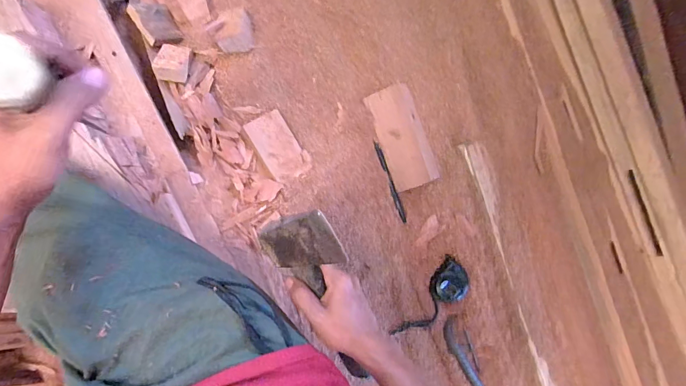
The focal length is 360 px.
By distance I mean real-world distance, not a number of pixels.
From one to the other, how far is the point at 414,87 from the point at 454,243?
28.0 centimetres

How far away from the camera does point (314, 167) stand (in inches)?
23.59

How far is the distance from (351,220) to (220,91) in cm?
30.2

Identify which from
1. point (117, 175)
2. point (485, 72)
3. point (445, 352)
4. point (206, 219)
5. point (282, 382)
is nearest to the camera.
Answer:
point (282, 382)

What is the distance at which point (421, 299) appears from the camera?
0.637m

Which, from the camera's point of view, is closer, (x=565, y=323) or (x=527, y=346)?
(x=527, y=346)

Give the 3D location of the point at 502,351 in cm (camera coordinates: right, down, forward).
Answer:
(29.2, 29.0, 66.5)

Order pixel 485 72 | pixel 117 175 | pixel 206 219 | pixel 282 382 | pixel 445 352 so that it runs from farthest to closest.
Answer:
pixel 485 72 → pixel 445 352 → pixel 206 219 → pixel 117 175 → pixel 282 382

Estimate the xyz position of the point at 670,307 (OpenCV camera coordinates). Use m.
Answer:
(0.649, 0.227, 0.719)

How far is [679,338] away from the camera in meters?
0.724

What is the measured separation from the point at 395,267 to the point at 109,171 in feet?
1.498

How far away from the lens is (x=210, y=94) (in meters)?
0.591

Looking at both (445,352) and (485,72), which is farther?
(485,72)

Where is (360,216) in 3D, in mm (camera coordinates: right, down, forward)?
(29, 40, 618)

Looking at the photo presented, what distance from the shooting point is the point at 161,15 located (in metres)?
0.595

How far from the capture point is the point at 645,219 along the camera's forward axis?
28.21 inches

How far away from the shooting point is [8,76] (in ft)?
0.673

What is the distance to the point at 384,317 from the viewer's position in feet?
2.047

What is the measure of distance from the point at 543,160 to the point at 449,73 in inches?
11.72

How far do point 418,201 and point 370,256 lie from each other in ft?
0.412

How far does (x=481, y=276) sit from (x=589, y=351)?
0.344 m

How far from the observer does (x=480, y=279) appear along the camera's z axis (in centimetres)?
64.7

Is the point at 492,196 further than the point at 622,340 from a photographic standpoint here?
No
